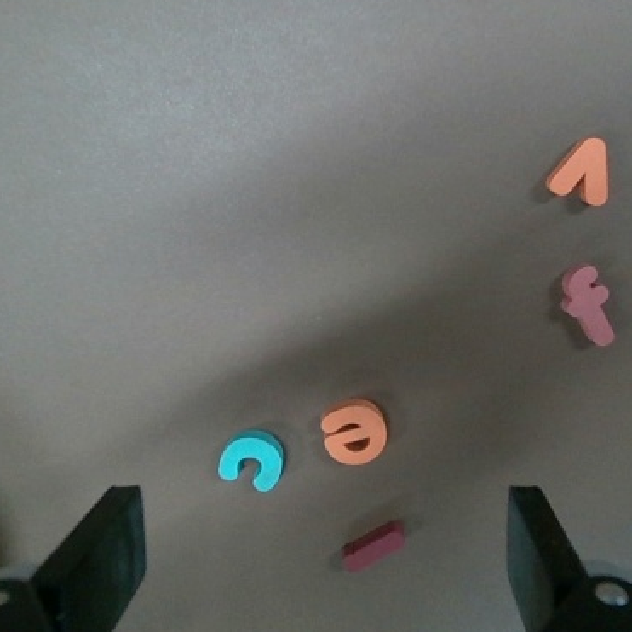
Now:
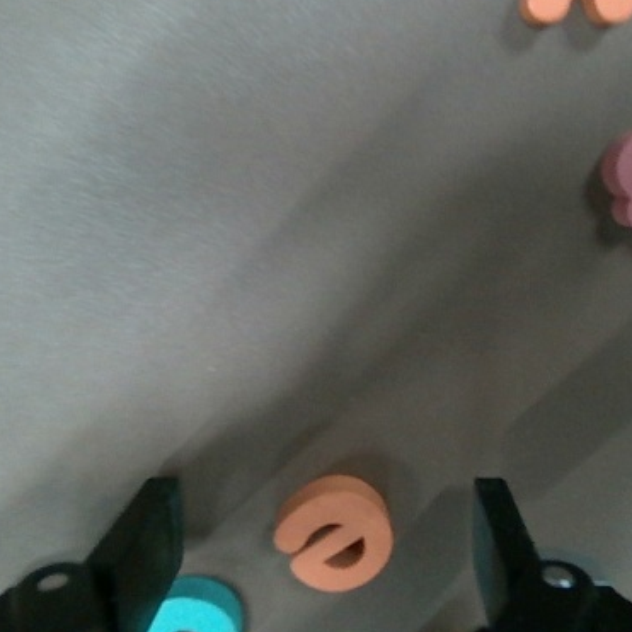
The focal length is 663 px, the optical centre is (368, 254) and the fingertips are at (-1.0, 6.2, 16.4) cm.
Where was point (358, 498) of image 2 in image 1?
[374, 414]
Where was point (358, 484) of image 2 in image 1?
[374, 407]
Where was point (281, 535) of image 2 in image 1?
[325, 422]
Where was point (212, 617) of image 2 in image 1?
[269, 454]
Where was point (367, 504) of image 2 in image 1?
[378, 418]
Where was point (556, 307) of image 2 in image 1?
[515, 345]
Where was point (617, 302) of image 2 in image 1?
[549, 353]
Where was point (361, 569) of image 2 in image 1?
[364, 455]
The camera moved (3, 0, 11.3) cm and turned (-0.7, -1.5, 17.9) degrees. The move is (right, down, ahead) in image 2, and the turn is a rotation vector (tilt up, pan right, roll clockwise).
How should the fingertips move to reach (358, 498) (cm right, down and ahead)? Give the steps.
Match in image 1: (374, 414)
Lens distortion: small
Without the rotation = (374, 414) rotated by (0.7, 1.5, -17.9) degrees = (439, 394)
Parallax in y = 394 - 498 = -104 px
Pixels from centre = 394 - 254 = 140 px
Depth = (focal length × move down - pixels from centre × move ahead) / parallax = (663 × 0 - 140 × 11.3) / (-104) = (0 - 1582) / (-104) = -1582 / (-104) = 15.2 cm
Right of the camera = (x - centre x) × depth / focal length = (358 - 368) × 15.2 / 663 = -0.2 cm
Down from the camera = (y - centre y) × depth / focal length = (498 - 254) × 15.2 / 663 = 5.6 cm
Offset = (right, down, depth) - fingertips = (-0.2, 5.6, 15.2) - (-1.0, 6.2, 16.4) = (0.8, -0.6, -1.2) cm
Would closing now pinch that exact spot? yes
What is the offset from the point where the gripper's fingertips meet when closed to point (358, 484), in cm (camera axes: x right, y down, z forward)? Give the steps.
Match in image 1: (374, 407)
Lens distortion: small
Without the rotation = (374, 407) rotated by (0.7, 1.5, -17.9) degrees = (436, 387)
Parallax in y = 387 - 484 = -97 px
Pixels from centre = 387 - 254 = 133 px
Depth = (focal length × move down - pixels from centre × move ahead) / parallax = (663 × 0 - 133 × 11.3) / (-97) = (0 - 1502.9) / (-97) = -1502.9 / (-97) = 15.5 cm
Right of the camera = (x - centre x) × depth / focal length = (358 - 368) × 15.5 / 663 = -0.2 cm
Down from the camera = (y - centre y) × depth / focal length = (484 - 254) × 15.5 / 663 = 5.4 cm
Offset = (right, down, depth) - fingertips = (-0.2, 5.4, 15.5) - (-1.0, 6.2, 16.4) = (0.8, -0.8, -0.9) cm
Would closing now pinch that exact spot? yes
